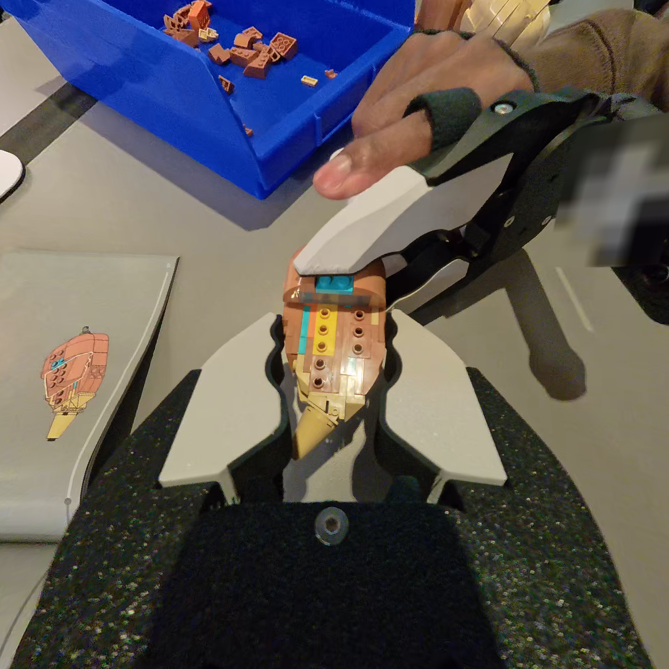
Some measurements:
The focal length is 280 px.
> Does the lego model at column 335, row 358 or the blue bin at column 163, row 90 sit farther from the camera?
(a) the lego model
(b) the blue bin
b
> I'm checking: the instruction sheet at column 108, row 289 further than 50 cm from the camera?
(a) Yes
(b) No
b
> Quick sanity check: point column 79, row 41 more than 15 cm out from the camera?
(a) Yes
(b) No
a
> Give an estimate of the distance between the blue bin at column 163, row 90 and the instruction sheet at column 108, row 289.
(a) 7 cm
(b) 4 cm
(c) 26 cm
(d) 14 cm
d
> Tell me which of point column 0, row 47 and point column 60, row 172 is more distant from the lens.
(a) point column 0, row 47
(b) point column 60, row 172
a
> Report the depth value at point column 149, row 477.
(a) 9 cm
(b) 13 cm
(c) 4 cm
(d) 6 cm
d
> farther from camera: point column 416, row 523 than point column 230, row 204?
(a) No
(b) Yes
a
